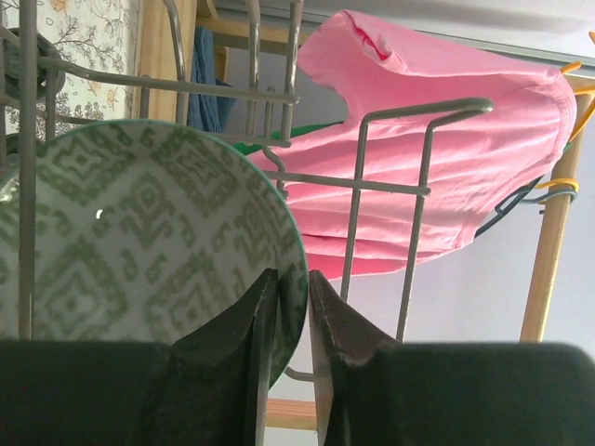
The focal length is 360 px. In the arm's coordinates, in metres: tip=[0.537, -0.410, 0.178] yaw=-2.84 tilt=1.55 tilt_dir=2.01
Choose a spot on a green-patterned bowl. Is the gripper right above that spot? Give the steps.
Green-patterned bowl: pixel (160, 223)
Going straight down, the gripper lands at: (34, 248)
Gap right in the picture: about -0.005 m, ignoring height (the point only appears right of the landing spot because of the viewpoint)
Gap up in the picture: about -0.028 m, ignoring height (the point only appears above the landing spot because of the viewpoint)
Picture right, in the arm's axes = (cos(yaw), sin(yaw)) = (cos(-2.84), sin(-2.84)) = (-0.955, -0.297)
Picture up, in the arm's axes = (-sin(yaw), cos(yaw)) = (0.297, -0.955)
Move = gap right * picture right + gap up * picture up = -0.005 * (-0.955, -0.297) + (-0.028) * (0.297, -0.955) = (-0.004, 0.028) m
Target = tip + move = (0.537, -0.410) + (-0.004, 0.028) = (0.533, -0.382) m
Distance to move = sqrt((-0.004)^2 + 0.028^2) = 0.028 m
Lined up (within 0.02 m)? 0.028 >= 0.02, so no
